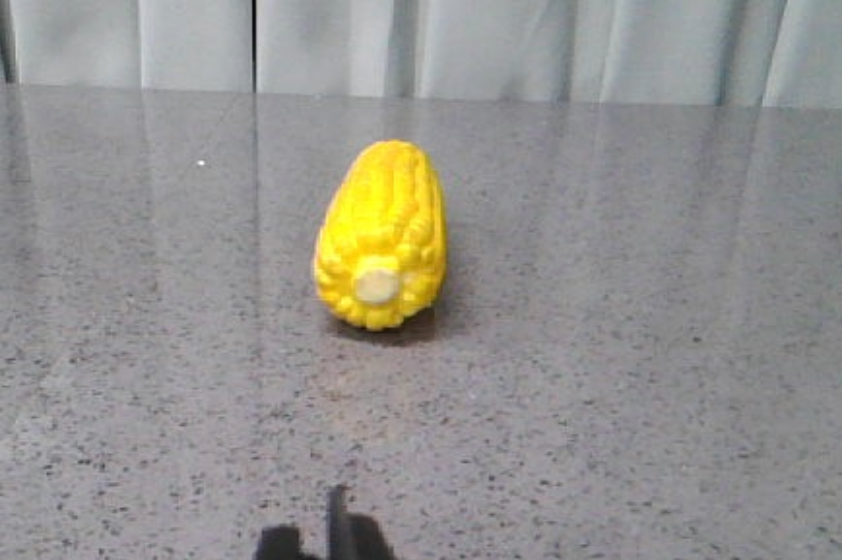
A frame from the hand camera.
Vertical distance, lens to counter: 162 mm
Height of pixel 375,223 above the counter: 44 mm
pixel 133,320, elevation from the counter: 0 mm
